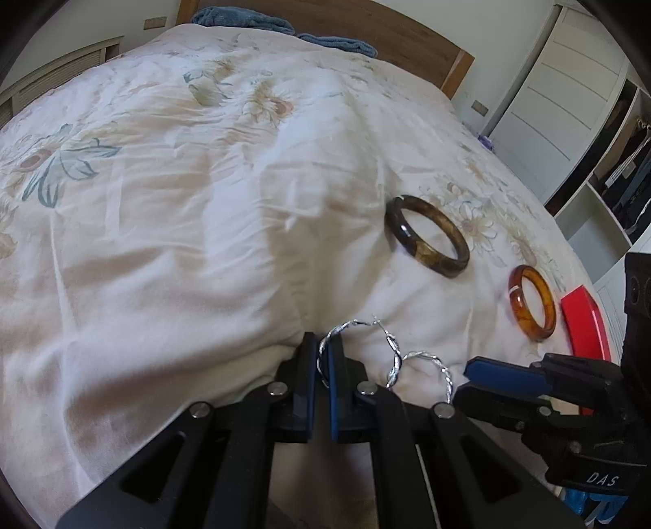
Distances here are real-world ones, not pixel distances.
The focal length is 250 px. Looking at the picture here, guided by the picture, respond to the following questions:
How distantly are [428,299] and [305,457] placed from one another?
109 mm

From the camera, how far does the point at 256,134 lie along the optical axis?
0.574 feet

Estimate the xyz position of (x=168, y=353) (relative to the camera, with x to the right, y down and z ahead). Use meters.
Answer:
(-0.045, 0.023, 0.060)

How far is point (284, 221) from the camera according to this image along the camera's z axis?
9.5 cm

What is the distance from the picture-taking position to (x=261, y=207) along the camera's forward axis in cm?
9.8

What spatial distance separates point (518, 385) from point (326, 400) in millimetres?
107

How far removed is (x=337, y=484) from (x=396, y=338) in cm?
7.6

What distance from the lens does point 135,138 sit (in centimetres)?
11.8

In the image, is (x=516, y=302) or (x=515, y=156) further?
(x=515, y=156)

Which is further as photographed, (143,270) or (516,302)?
(516,302)

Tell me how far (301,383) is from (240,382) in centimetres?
2.0

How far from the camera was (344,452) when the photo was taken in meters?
0.082

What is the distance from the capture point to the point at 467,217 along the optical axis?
0.712 ft

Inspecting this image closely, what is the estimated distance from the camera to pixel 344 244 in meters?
0.122

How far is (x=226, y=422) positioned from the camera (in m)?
0.061

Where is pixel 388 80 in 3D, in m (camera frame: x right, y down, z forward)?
(0.284, -0.833, 0.812)

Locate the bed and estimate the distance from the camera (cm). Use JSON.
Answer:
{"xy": [163, 244], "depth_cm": 8.5}

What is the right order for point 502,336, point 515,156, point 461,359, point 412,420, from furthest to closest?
point 515,156
point 502,336
point 461,359
point 412,420
